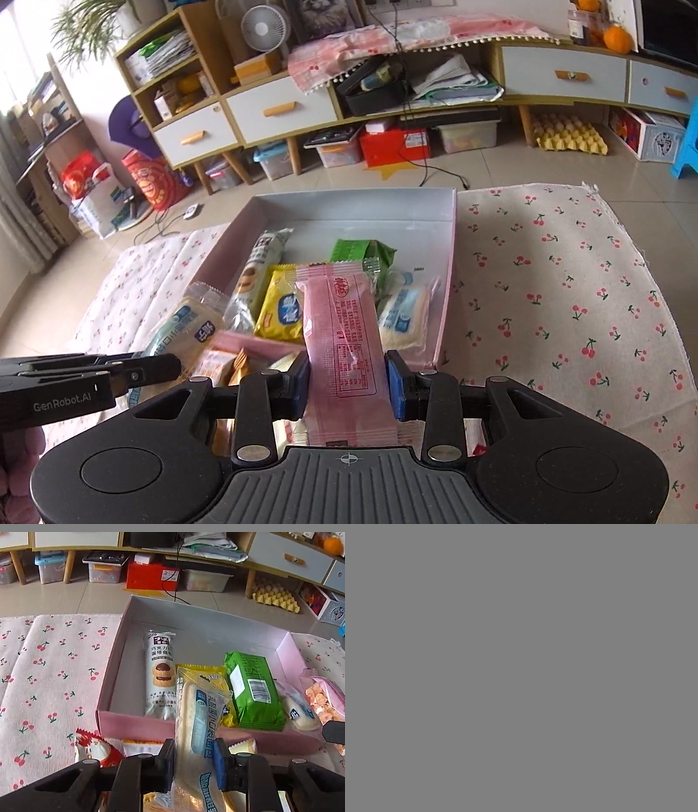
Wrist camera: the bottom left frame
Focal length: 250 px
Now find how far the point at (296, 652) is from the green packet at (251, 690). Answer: 13.4 centimeters
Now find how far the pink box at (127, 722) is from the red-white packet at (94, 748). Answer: 3.7 centimeters
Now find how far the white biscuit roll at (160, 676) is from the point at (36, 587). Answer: 100.5 centimeters
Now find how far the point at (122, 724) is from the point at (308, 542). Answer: 119.7 centimeters
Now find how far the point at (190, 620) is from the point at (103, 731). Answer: 20.7 centimeters
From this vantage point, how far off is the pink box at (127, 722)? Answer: 20.9 centimeters
